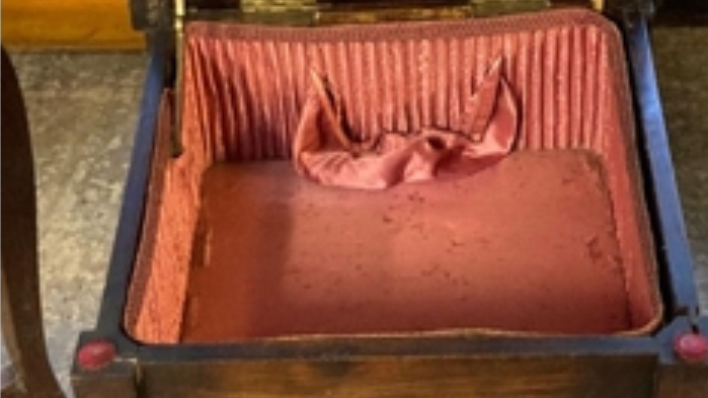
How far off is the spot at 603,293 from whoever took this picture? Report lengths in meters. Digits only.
1.48
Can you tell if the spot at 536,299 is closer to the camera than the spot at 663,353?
No.
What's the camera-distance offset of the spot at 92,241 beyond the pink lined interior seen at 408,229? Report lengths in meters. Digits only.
0.64
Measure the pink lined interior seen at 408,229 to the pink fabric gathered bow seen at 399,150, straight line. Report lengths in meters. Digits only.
0.07
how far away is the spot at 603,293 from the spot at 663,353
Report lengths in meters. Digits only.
0.21
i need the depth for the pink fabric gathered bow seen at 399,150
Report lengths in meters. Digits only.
1.57
